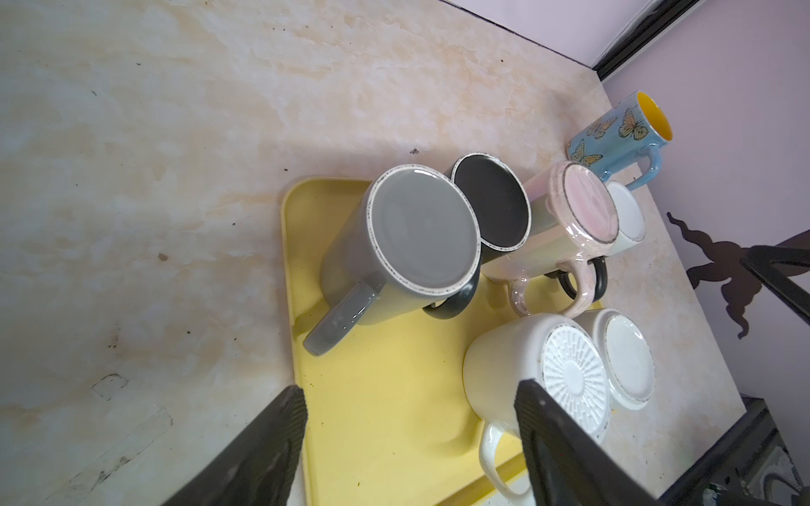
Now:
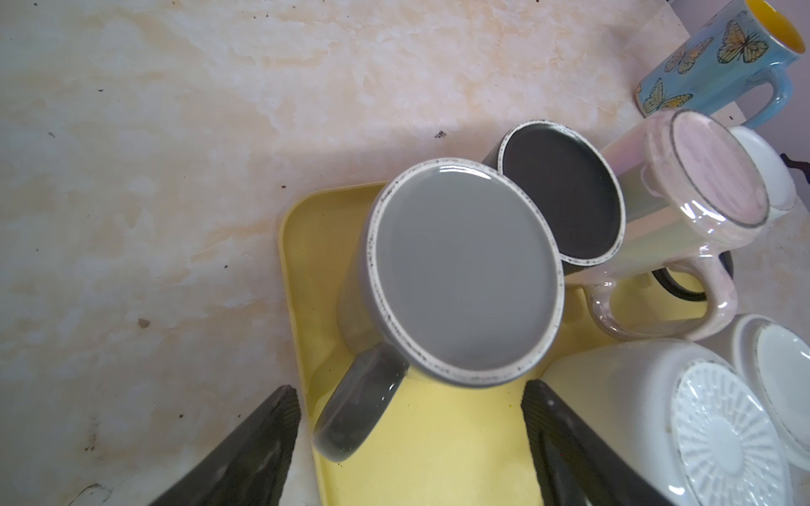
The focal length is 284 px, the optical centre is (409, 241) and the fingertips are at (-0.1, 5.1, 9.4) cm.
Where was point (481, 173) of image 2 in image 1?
[440, 178]
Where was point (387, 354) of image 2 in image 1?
[368, 279]
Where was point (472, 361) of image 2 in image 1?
[421, 280]
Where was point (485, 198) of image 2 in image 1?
[440, 194]
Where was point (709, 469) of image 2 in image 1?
[560, 389]
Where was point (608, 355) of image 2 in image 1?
[515, 324]
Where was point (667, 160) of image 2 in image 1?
[559, 194]
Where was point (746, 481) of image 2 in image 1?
[583, 400]
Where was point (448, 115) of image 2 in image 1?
[422, 137]
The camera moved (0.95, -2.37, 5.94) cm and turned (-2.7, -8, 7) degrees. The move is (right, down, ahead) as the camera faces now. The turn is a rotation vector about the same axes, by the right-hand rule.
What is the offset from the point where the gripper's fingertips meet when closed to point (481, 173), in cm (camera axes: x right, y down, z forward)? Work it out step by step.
In image 1: (440, 178)
Lens distortion: small, but non-square pixels can throw off triangulation
Estimated depth ≈ 11.0 cm
Right of the camera = (x - centre x) * depth / focal length = (481 - 409) * 11.0 / 284 = 2.8 cm
Down from the camera = (y - centre y) * depth / focal length = (173 - 241) * 11.0 / 284 = -2.6 cm
Offset = (right, down, depth) - fingertips = (2.8, -2.6, 11.0) - (-0.1, 5.1, 9.4) = (2.9, -7.7, 1.6) cm
Between the fingers? no
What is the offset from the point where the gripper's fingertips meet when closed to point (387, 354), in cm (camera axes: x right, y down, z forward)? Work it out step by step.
In image 1: (368, 279)
Lens distortion: small
Without the rotation = (368, 279) rotated by (2.7, 8, -7) degrees = (412, 267)
Shift in y = 267 - 354 = -87 px
Pixels from centre = 267 - 241 = 26 px
Depth = (focal length * move down - pixels from centre * move ahead) / shift = (284 * (-2.37) - 26 * 5.94) / (-87) = (-673.08 - 154.44) / (-87) = -827.52 / (-87) = 9.5 cm
Right of the camera ≈ -0.8 cm
Down from the camera ≈ 3.5 cm
Offset = (right, down, depth) - fingertips = (-0.8, 3.5, 9.5) - (-0.1, 5.1, 9.4) = (-0.7, -1.6, 0.1) cm
Between the fingers? maybe
